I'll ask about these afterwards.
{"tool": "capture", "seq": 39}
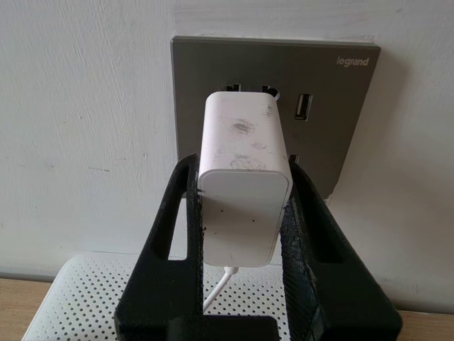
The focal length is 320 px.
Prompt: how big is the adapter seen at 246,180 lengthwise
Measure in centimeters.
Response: 7.1 cm.

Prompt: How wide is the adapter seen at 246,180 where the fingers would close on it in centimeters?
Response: 3.0 cm.

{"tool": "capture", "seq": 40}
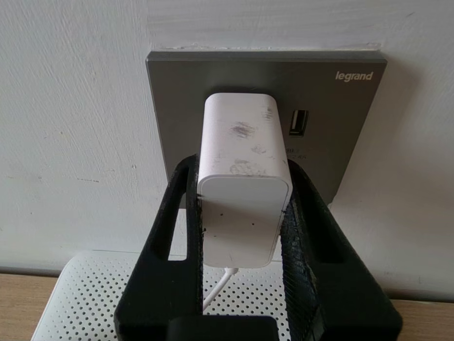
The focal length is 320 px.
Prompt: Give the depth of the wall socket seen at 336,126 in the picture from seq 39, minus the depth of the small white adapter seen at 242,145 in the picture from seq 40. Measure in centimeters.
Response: 4.8 cm.

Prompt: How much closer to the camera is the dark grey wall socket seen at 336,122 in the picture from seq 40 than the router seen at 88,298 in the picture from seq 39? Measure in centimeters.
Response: 8.9 cm.

